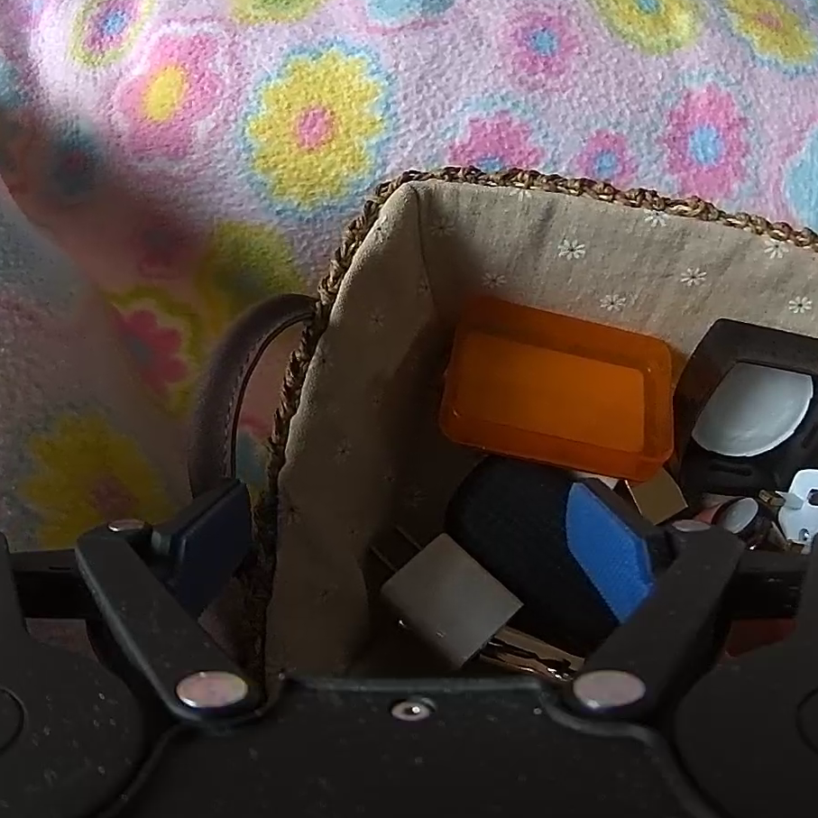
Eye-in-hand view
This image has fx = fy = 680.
* **the orange translucent tray at [553, 388] width (real) (centimeters):** 5.7
* **more distant of the orange translucent tray at [553, 388] / the grey block at [454, 604]:** orange translucent tray
* **the orange translucent tray at [553, 388] estimated length (centimeters):** 8.9
